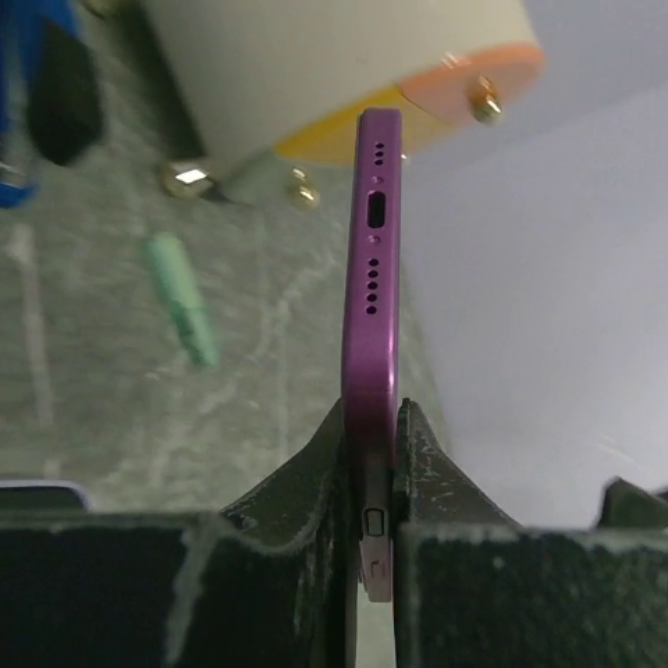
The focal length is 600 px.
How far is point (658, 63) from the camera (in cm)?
78.7
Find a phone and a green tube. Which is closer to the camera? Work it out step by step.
Phone: at (372, 270), depth ≈ 10.0 cm
Green tube: at (170, 267), depth ≈ 35.7 cm
Depths: 10.0 < 35.7
Closer: phone
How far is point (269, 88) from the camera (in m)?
0.33
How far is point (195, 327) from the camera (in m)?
0.36
